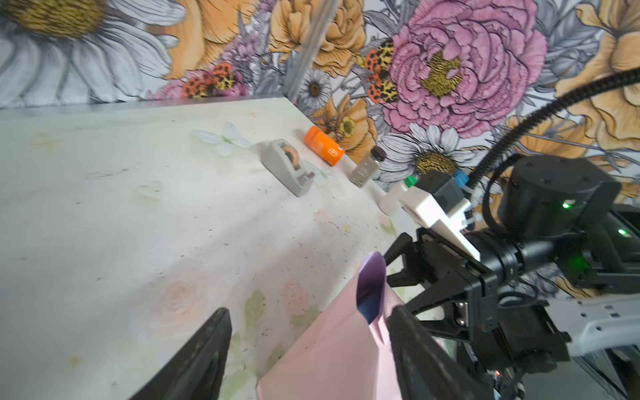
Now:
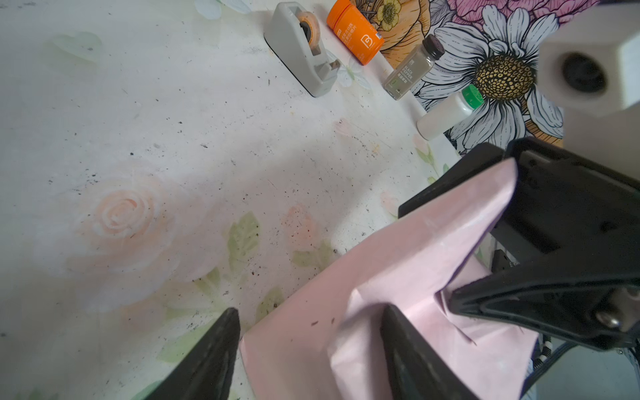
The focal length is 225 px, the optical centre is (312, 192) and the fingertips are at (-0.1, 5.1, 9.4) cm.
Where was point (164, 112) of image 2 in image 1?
[200, 224]
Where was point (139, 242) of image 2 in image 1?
[188, 316]
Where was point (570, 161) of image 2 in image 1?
[436, 241]
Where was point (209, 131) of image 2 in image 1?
[229, 233]
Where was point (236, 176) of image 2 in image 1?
[247, 263]
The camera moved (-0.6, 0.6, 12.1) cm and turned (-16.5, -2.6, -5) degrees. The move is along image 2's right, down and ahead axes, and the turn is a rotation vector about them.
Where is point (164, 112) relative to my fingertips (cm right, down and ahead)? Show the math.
In image 1: (200, 224)
Lens distortion: small
Corrected for the turn = (200, 224) rotated by (16.5, 2.6, 5) degrees = (212, 149)
Shift in x = 212 - 164 = 48 px
Pixels from centre = 212 - 312 = -100 px
Depth = (focal length * move right - pixels from centre * move ahead) / shift = (225 * (-0.6) - (-100) * 12.1) / 48 = (-135 - (-1210)) / 48 = 1075 / 48 = 22.4 cm
Right of the camera ≈ -14.6 cm
Down from the camera ≈ -7.4 cm
From the fingertips = (right, down, depth) - fingertips = (-14.6, -7.4, 22.4) - (-0.1, 5.1, 9.4) = (-14.5, -12.5, 13.0) cm
Is that point where the fingertips would close? no
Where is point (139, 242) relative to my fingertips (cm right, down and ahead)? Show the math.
In image 1: (188, 316)
Lens distortion: small
Corrected for the turn = (188, 316) rotated by (16.5, 2.6, 5) degrees = (206, 230)
Shift in x = 206 - 139 = 67 px
Pixels from centre = 206 - 312 = -106 px
Depth = (focal length * move right - pixels from centre * move ahead) / shift = (225 * (-0.6) - (-106) * 12.1) / 67 = (-135 - (-1282.6)) / 67 = 1147.6 / 67 = 17.1 cm
Right of the camera ≈ -13.1 cm
Down from the camera ≈ 3.5 cm
From the fingertips = (right, down, depth) - fingertips = (-13.1, 3.5, 17.1) - (-0.1, 5.1, 9.4) = (-13.0, -1.6, 7.7) cm
Is that point where the fingertips would close? no
